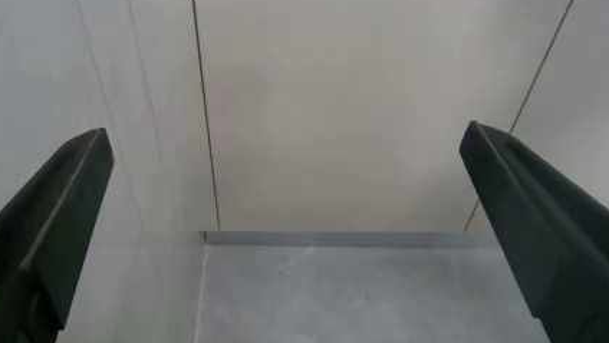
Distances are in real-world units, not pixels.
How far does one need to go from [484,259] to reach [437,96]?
0.427 meters

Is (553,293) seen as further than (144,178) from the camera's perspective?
No

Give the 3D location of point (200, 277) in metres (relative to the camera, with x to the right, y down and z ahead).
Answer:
(-0.179, 0.181, 0.780)

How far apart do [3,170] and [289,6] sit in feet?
1.111

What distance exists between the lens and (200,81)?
52.0 cm

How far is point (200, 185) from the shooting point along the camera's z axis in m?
0.650

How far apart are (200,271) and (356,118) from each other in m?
0.387

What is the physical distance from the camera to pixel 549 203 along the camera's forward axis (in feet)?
0.328

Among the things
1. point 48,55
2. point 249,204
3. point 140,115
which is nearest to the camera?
point 48,55

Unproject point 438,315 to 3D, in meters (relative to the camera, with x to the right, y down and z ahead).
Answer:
(0.219, 0.238, 0.801)

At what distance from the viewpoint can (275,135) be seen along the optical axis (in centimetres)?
60.1

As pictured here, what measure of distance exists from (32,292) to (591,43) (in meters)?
0.624

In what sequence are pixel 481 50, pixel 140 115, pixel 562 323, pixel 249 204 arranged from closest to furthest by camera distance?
pixel 562 323 < pixel 140 115 < pixel 481 50 < pixel 249 204

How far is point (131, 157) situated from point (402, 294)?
1.942 ft

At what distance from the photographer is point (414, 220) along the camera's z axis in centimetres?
75.8

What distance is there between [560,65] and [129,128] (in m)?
0.496

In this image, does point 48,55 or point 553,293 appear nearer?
point 553,293

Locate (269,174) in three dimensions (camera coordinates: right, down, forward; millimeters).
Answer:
(-52, 4, 651)

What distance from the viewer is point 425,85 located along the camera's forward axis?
56.8 centimetres

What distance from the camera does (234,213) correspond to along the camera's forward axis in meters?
0.710

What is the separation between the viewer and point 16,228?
83 millimetres

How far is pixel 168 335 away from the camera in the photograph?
0.543 meters

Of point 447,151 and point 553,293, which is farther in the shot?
point 447,151
